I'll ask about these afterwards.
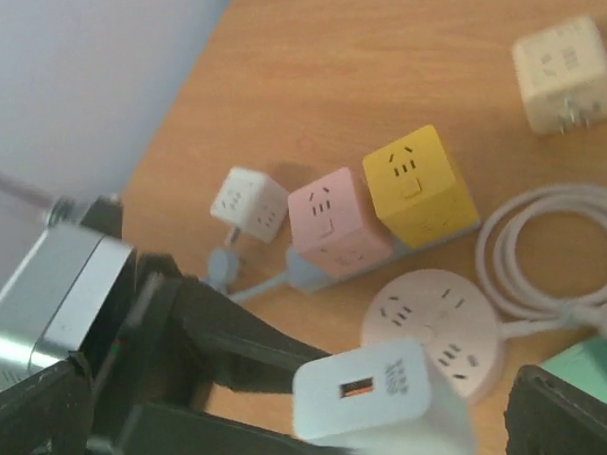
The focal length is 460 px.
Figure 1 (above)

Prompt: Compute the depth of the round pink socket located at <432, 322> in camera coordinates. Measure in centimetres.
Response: Roughly 33.0 cm.

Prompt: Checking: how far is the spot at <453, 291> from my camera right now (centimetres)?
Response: Close to 33.0 cm.

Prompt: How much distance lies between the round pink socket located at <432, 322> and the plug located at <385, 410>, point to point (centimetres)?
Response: 19.6 cm

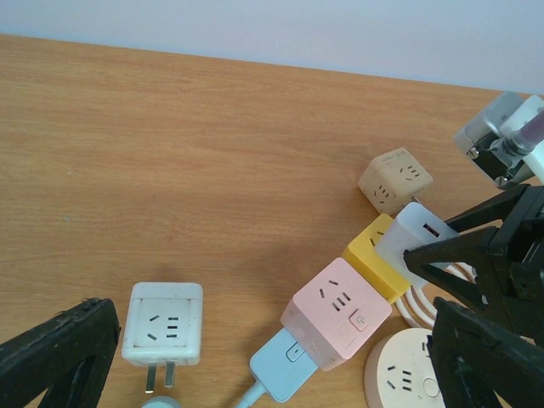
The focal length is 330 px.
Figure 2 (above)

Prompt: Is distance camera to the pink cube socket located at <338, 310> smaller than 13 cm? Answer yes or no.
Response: no

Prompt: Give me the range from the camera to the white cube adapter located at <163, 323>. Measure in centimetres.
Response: Looks like 25.5 cm.

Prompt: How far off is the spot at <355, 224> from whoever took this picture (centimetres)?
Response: About 40.3 cm.

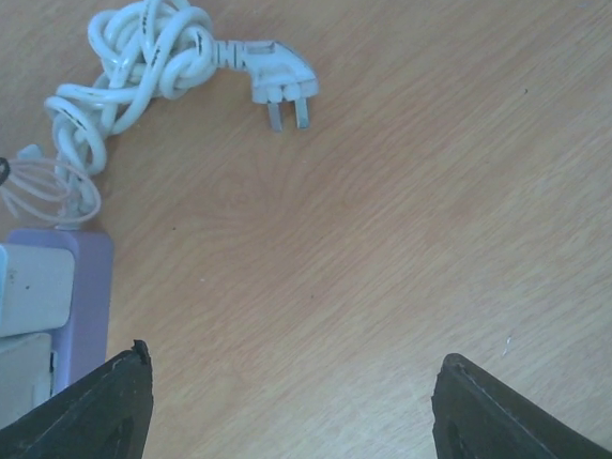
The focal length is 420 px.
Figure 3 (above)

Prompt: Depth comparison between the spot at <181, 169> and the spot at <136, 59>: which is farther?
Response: the spot at <181, 169>

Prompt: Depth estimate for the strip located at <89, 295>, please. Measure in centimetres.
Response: I'd say 22.4 cm.

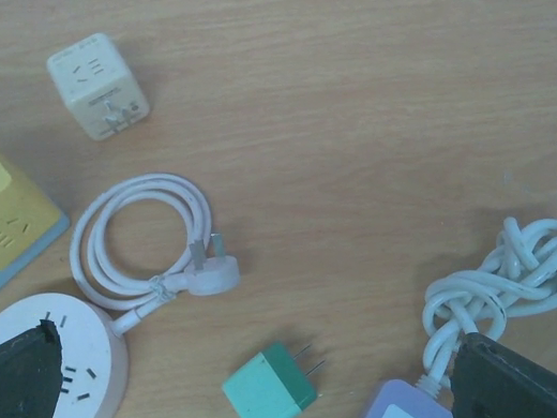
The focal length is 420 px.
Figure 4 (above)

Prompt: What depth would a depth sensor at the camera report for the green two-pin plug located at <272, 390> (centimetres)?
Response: About 24.6 cm.

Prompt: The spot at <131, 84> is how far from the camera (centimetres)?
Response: That's 32.5 cm.

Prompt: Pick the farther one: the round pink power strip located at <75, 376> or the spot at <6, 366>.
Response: I'd go with the round pink power strip located at <75, 376>.

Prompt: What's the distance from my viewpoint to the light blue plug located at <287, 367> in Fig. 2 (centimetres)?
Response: Its depth is about 27.7 cm.

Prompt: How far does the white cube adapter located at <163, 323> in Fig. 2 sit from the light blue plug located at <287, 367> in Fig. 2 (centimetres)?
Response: Around 10.9 cm, point to point.

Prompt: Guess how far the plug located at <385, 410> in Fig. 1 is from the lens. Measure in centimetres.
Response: The plug located at <385, 410> in Fig. 1 sits about 14.6 cm away.

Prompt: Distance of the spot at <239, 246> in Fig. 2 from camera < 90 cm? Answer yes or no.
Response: yes

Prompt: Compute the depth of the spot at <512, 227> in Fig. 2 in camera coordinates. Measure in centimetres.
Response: Roughly 18.1 cm.

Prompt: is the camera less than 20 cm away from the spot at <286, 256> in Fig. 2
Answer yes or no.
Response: no

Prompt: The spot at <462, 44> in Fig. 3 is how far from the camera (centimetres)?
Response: That's 21.9 cm.

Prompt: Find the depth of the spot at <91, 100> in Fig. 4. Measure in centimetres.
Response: Roughly 31.5 cm from the viewpoint.

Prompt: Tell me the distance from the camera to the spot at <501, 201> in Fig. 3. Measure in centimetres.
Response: 21.3 cm, roughly.

